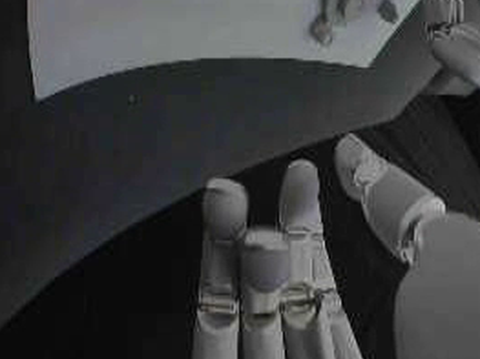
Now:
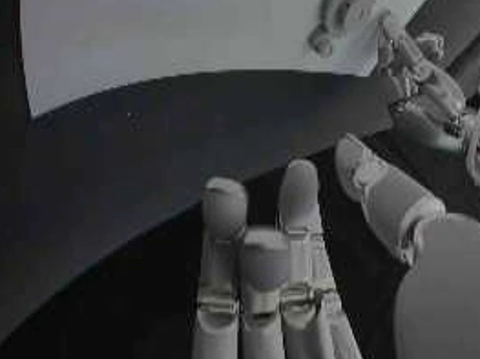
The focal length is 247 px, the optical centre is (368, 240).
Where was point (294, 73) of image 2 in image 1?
[295, 62]
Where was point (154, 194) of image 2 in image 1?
[154, 179]
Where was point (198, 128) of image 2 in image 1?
[199, 114]
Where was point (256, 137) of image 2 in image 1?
[256, 125]
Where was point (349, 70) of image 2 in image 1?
[350, 60]
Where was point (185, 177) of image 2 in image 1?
[185, 163]
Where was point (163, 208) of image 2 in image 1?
[163, 194]
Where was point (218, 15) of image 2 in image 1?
[220, 2]
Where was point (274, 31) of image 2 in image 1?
[275, 20]
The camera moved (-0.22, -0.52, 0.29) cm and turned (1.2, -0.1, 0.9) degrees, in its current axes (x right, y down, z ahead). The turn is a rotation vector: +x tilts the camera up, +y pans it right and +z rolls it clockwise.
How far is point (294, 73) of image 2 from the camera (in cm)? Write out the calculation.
Match in image 1: (295, 62)
Lens distortion: too large to triangulate
Depth ~ 24.0 cm
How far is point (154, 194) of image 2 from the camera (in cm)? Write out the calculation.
Match in image 1: (154, 179)
Lens distortion: too large to triangulate
Depth ~ 19.2 cm
